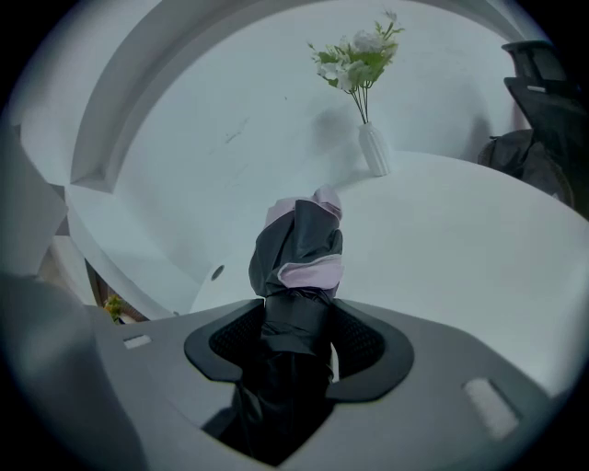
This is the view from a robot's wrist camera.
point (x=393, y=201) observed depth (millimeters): 217
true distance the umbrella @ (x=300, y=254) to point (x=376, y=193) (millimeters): 251
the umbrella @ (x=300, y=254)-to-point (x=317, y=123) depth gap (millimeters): 218
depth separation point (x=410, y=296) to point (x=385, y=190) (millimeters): 141
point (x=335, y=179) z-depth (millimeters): 401
